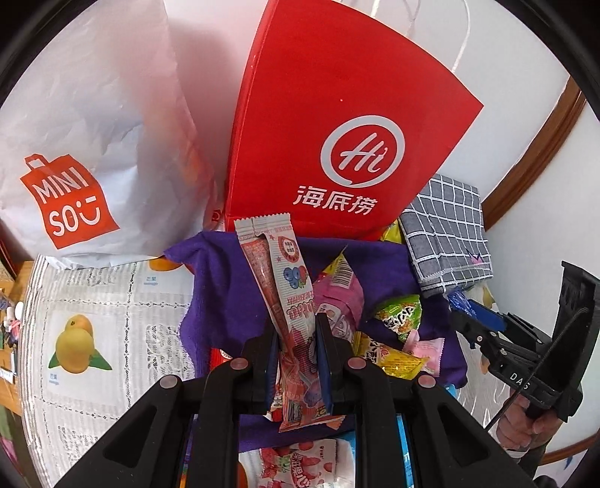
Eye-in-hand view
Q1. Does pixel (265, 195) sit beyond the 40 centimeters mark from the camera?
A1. No

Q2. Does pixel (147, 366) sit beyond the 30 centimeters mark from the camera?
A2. No

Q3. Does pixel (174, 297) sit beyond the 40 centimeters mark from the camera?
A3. No

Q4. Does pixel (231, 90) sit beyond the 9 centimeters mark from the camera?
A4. Yes

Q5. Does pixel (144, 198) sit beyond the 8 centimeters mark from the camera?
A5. Yes

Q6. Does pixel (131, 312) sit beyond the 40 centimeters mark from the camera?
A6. No

